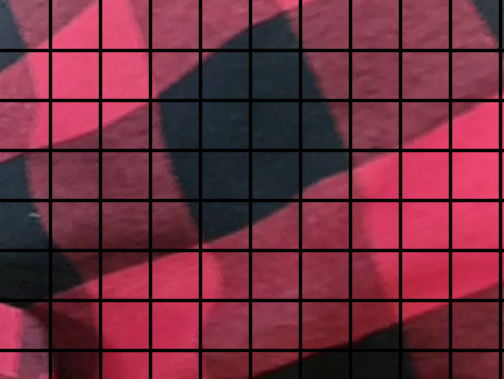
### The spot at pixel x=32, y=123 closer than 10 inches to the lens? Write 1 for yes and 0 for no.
1

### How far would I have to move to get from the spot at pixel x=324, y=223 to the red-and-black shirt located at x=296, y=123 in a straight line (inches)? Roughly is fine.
1 inch.

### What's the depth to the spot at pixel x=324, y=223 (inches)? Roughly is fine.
4 inches.

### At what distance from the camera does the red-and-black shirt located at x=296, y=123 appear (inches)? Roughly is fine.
4 inches.

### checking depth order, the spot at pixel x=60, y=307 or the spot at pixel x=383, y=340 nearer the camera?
The spot at pixel x=383, y=340.

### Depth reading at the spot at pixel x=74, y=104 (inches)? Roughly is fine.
6 inches.

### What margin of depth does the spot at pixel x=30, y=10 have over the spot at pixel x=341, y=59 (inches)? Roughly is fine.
2 inches.

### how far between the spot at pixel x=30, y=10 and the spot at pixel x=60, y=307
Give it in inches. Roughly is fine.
4 inches.

